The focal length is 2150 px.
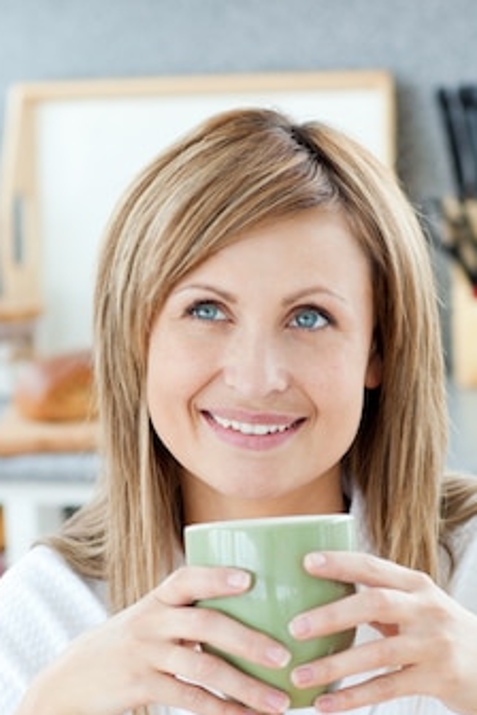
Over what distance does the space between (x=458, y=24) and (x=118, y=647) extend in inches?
77.5

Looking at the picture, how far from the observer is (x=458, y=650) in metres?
1.21

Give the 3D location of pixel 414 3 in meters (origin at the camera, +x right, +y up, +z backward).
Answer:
(0.25, 0.50, -3.06)

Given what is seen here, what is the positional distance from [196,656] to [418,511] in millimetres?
408

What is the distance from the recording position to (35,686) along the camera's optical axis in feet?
4.22

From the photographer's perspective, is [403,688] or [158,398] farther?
[158,398]

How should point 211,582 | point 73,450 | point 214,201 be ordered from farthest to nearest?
1. point 73,450
2. point 214,201
3. point 211,582

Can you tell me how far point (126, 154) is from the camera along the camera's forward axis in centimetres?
320

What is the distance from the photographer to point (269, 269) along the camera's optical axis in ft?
4.65

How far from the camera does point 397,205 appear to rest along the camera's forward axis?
1503 mm

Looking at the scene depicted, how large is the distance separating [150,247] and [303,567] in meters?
0.39

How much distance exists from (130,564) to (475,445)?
1.09 meters

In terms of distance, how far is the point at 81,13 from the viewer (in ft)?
10.7

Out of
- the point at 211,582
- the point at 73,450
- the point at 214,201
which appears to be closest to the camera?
the point at 211,582

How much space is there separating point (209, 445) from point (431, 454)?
20 centimetres

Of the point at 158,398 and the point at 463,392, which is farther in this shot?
the point at 463,392

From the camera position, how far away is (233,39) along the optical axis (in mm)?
3171

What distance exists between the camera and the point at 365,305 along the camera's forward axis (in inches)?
58.0

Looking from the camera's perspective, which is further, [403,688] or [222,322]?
[222,322]

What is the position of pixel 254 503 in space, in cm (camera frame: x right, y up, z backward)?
(1, -10, -153)

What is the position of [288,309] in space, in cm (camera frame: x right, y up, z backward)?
(3, 3, -143)

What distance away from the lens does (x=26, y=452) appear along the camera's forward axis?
268 cm

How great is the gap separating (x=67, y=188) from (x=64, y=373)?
20.8 inches
